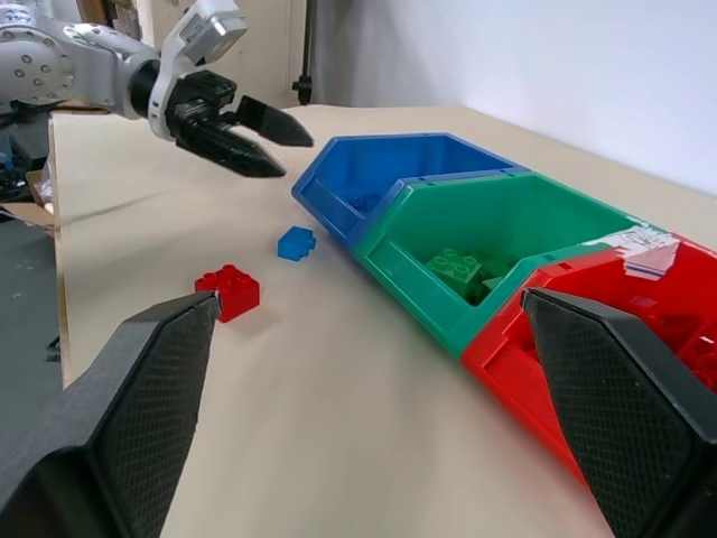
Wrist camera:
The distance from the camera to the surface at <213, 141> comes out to 334 millimetres.
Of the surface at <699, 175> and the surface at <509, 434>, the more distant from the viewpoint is the surface at <699, 175>.
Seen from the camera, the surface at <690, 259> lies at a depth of 292 millimetres.
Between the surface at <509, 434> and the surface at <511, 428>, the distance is 4 millimetres.
